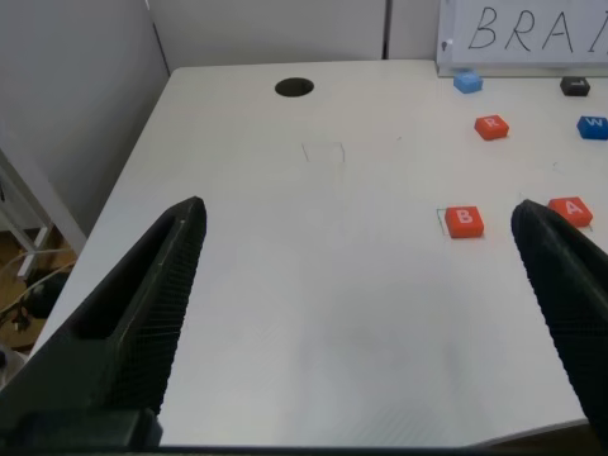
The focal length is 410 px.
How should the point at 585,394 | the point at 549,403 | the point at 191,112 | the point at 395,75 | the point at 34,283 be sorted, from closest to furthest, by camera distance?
the point at 585,394 → the point at 549,403 → the point at 191,112 → the point at 395,75 → the point at 34,283

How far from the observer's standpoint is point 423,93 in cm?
58.4

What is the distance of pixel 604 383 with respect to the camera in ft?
0.257

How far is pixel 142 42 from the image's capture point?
0.669m

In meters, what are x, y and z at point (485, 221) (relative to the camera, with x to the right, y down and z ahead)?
(0.184, -0.007, 0.405)

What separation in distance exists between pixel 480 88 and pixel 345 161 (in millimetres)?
256

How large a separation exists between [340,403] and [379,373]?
37mm

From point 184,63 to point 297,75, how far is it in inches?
8.00

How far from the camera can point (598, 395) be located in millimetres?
80

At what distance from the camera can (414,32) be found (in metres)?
0.623

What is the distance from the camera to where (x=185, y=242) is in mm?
108

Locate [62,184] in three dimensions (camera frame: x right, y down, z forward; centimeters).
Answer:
(-28.1, -5.1, 48.8)

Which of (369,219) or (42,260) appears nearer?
(369,219)

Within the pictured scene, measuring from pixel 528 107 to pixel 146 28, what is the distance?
1.992 feet

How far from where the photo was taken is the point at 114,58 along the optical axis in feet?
1.955

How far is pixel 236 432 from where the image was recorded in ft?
0.927

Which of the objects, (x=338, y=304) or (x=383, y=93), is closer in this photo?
(x=338, y=304)

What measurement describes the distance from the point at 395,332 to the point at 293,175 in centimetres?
22.3

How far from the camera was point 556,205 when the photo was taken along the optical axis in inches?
15.61

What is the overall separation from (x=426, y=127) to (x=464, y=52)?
16.8cm

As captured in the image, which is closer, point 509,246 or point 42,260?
point 509,246

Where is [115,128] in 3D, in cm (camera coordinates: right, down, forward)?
(-27.0, -14.3, 59.9)

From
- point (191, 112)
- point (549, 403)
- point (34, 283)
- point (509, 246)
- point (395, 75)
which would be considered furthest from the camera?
point (34, 283)
